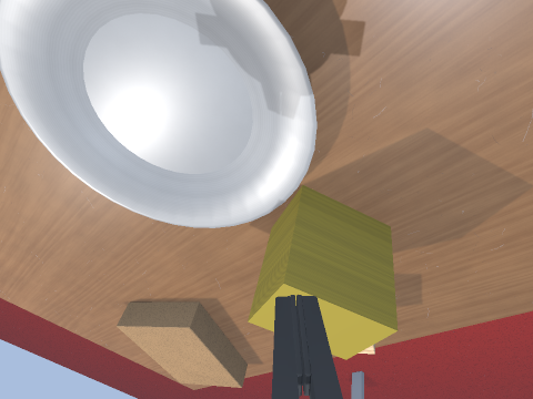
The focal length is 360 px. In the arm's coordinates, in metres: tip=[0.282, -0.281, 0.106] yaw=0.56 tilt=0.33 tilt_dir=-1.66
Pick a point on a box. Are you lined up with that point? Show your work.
Box: pixel (184, 343)
Going straight down, the gripper lands at: (325, 112)
Gap right in the image: about -0.145 m
Gap up in the image: about -0.331 m
Image right, in the arm's axes = (cos(yaw), sin(yaw)) = (cos(0.56), sin(0.56)) = (0.847, 0.531)
Image up, in the arm's axes = (-sin(yaw), cos(yaw)) = (-0.531, 0.847)
Move = gap right * image right + gap up * image up = -0.145 * (0.847, 0.531) + (-0.331) * (-0.531, 0.847) = (0.053, -0.357) m
Goal = tip + move = (0.282, -0.281) + (0.053, -0.357) = (0.335, -0.638) m
Length of the move = sqrt(0.053^2 + (-0.357)^2) = 0.361 m
Lined up (within 0.02 m)? 0.361 >= 0.02, so no
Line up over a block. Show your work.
Block: pixel (331, 270)
Going straight down, the gripper lands at: (325, 112)
Gap right in the image: about 0.018 m
Gap up in the image: about -0.081 m
Image right, in the arm's axes = (cos(yaw), sin(yaw)) = (cos(0.56), sin(0.56)) = (0.847, 0.531)
Image up, in the arm's axes = (-sin(yaw), cos(yaw)) = (-0.531, 0.847)
Move = gap right * image right + gap up * image up = 0.018 * (0.847, 0.531) + (-0.081) * (-0.531, 0.847) = (0.058, -0.059) m
Goal = tip + move = (0.282, -0.281) + (0.058, -0.059) = (0.340, -0.340) m
Length of the move = sqrt(0.058^2 + (-0.059)^2) = 0.083 m
Lined up to begin with (within 0.02 m)? 0.083 >= 0.02, so no
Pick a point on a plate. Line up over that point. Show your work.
Plate: pixel (163, 101)
Going straight down, the gripper lands at: (325, 112)
Gap right in the image: about -0.115 m
Gap up in the image: about -0.002 m
Image right, in the arm's axes = (cos(yaw), sin(yaw)) = (cos(0.56), sin(0.56)) = (0.847, 0.531)
Image up, in the arm's axes = (-sin(yaw), cos(yaw)) = (-0.531, 0.847)
Move = gap right * image right + gap up * image up = -0.115 * (0.847, 0.531) + (-0.002) * (-0.531, 0.847) = (-0.096, -0.063) m
Goal = tip + move = (0.282, -0.281) + (-0.096, -0.063) = (0.186, -0.344) m
Length of the move = sqrt((-0.096)^2 + (-0.063)^2) = 0.115 m
Lined up to begin with (within 0.02 m)? 0.115 >= 0.02, so no
